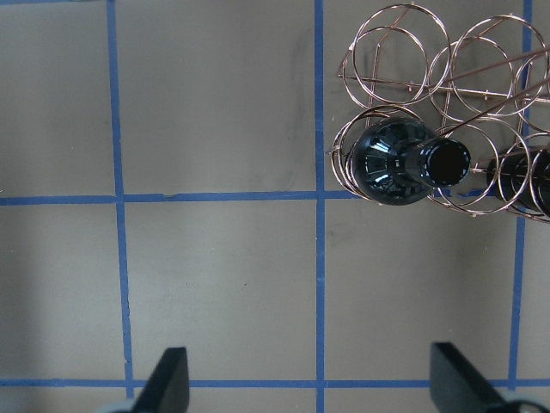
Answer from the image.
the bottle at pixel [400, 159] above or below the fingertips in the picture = above
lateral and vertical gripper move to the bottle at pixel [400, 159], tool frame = right 7.3 cm, up 7.7 cm
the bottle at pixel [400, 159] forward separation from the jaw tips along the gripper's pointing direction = 12.6 cm
